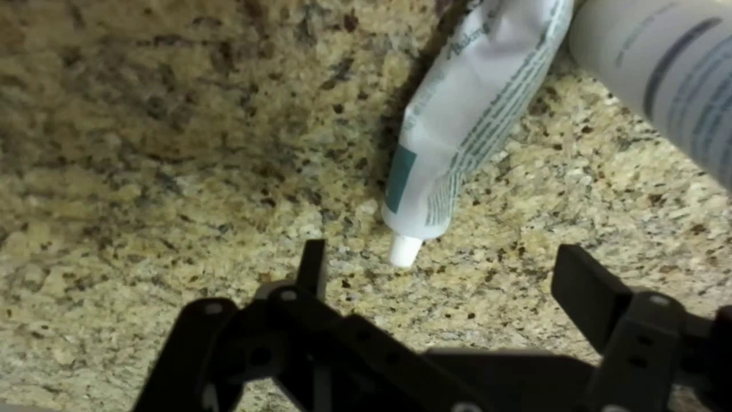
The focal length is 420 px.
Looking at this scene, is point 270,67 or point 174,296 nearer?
point 270,67

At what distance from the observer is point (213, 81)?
0.182 meters

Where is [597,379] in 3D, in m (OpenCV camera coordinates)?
(0.043, 0.032, 0.079)

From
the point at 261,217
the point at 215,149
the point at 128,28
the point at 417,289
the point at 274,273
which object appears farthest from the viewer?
the point at 417,289

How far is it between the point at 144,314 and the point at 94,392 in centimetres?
11.5

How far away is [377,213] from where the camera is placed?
239 millimetres

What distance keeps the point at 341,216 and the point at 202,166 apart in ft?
0.255

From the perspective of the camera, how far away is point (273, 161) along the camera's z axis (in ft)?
0.690

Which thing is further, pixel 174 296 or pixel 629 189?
pixel 174 296

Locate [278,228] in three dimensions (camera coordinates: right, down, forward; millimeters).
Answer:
(-50, 11, 239)

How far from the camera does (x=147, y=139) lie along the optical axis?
197 mm

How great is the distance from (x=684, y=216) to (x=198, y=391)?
0.298m

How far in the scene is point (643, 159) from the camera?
232 mm

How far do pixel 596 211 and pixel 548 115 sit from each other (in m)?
0.083

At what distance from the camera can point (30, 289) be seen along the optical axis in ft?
0.827

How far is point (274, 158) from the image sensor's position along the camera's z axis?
210mm

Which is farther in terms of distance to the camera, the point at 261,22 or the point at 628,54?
the point at 261,22

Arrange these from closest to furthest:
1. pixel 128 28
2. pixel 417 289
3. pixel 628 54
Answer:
pixel 628 54 < pixel 128 28 < pixel 417 289

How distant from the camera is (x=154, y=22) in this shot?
0.165 m

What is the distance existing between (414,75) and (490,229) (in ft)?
0.371

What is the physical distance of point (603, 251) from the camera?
27.9cm

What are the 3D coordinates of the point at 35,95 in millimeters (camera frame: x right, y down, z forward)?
(-141, -48, 179)

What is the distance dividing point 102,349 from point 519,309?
0.302 m
